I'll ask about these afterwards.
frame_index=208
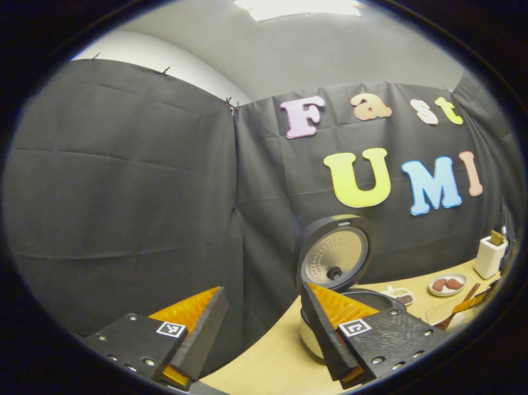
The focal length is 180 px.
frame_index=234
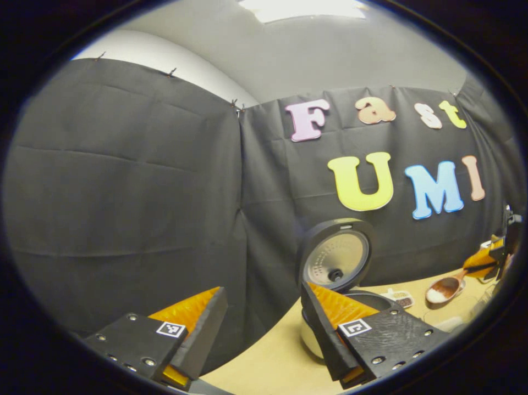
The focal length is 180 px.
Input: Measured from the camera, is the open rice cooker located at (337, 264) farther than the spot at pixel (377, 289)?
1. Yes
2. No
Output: 2
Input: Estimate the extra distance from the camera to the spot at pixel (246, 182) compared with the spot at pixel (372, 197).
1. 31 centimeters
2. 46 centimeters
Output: 1
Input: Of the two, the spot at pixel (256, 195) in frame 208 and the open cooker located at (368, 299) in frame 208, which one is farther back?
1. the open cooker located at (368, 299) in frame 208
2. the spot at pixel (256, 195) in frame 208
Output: 2
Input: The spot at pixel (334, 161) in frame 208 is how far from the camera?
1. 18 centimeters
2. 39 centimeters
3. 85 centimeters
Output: 3
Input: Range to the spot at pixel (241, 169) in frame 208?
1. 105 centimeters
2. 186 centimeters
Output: 1
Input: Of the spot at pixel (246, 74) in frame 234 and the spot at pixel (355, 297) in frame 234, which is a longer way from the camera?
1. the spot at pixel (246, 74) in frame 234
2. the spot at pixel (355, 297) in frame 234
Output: 1
